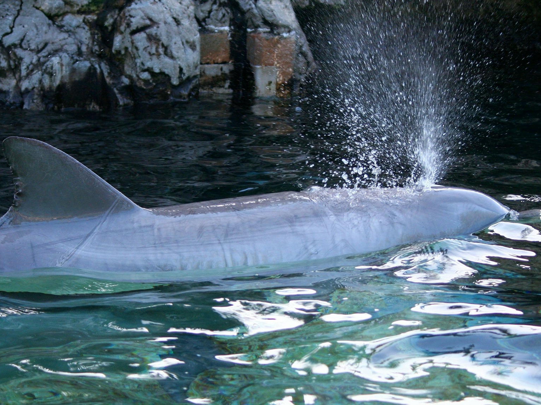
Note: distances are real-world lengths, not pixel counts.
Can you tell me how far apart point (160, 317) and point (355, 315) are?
0.97m

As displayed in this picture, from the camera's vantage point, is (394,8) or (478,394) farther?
(394,8)

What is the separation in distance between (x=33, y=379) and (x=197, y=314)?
86 cm

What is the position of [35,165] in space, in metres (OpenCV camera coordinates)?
(-1.26, -0.20, 3.39)

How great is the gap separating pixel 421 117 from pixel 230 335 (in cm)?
659

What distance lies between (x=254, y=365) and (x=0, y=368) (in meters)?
1.06

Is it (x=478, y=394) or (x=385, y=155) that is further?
(x=385, y=155)

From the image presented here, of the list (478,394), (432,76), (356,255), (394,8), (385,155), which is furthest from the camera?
(394,8)

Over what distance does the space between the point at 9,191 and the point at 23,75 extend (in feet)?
12.1

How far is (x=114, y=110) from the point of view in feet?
27.9

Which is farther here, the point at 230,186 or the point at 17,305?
the point at 230,186

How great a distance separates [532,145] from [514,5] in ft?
23.3

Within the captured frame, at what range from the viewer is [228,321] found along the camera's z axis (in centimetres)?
307

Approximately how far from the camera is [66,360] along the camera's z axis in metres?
2.69

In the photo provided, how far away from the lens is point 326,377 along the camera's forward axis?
8.18 ft

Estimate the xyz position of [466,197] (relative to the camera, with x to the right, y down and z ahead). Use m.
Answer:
(1.38, -0.04, 4.35)

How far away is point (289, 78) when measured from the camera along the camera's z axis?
378 inches

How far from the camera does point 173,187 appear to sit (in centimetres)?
551

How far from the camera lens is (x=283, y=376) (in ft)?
8.28

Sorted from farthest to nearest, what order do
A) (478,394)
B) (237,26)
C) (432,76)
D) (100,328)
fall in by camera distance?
(432,76) → (237,26) → (100,328) → (478,394)

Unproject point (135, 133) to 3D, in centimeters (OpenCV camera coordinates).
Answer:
(-157, -81, 734)

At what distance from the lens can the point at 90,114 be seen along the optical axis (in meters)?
8.25

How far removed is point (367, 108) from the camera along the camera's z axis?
9127 millimetres
